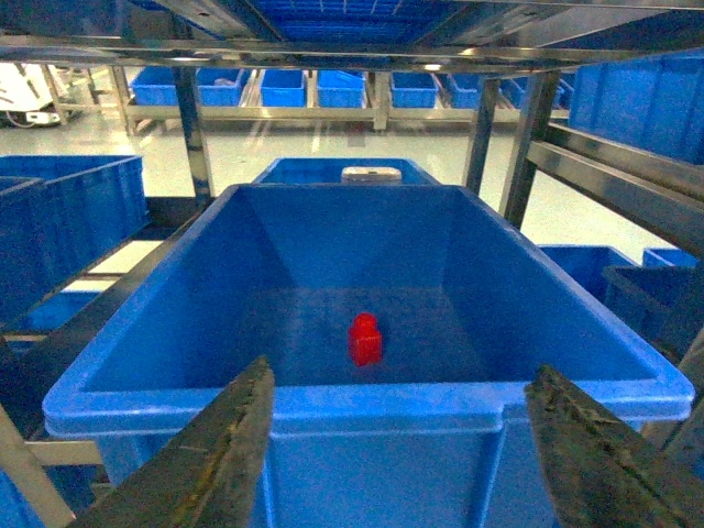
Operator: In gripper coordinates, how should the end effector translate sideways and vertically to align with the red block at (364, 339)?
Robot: left: 0.8 cm, down: 25.6 cm
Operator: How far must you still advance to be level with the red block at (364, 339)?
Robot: 33.1 cm
